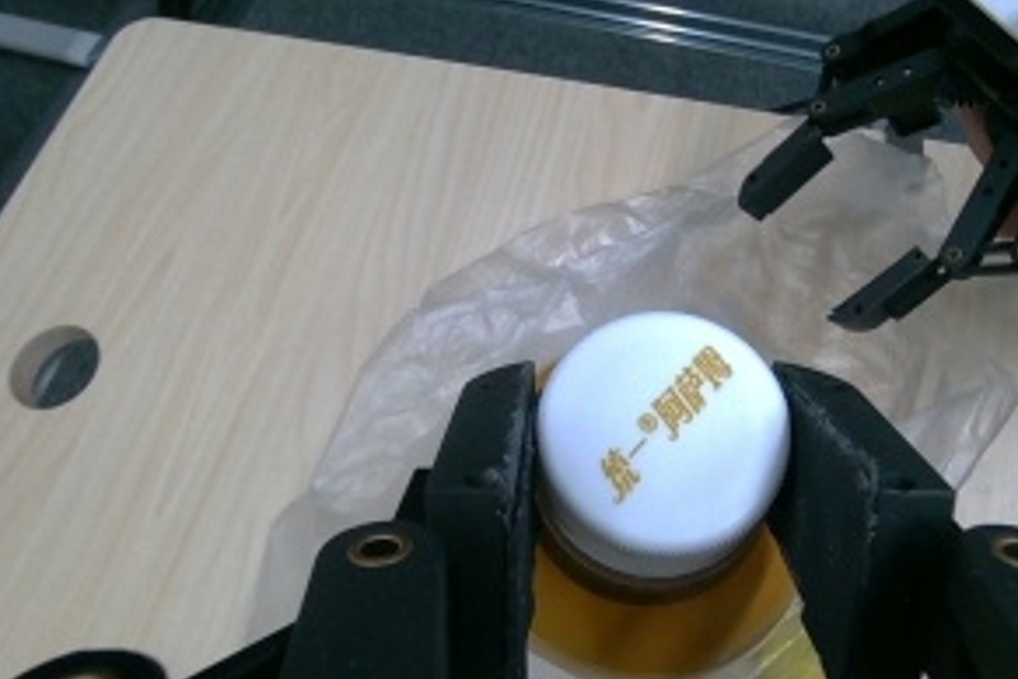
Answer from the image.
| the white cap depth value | 91 mm |
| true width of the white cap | 30 mm |
